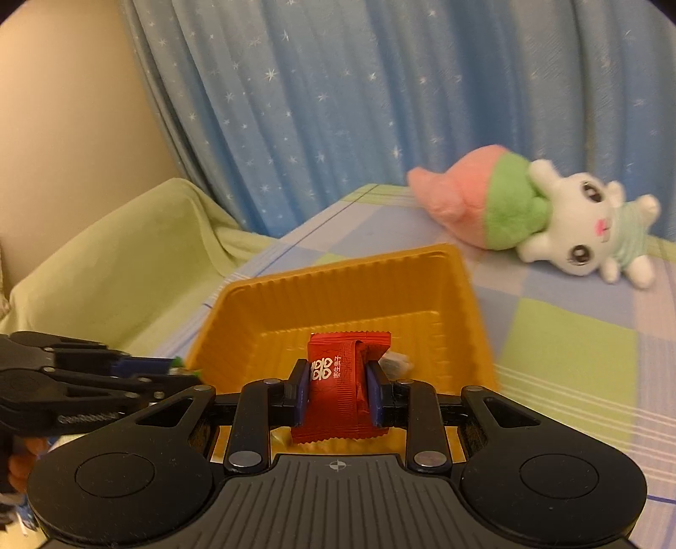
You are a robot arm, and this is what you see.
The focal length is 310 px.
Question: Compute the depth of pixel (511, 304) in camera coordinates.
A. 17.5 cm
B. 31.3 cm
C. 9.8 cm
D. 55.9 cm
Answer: B

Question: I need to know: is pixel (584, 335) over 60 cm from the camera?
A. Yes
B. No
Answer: B

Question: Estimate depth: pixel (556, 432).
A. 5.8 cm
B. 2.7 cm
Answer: A

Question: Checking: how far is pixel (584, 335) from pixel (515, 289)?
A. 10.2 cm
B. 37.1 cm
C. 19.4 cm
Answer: A

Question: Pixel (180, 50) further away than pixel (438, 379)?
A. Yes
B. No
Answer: A

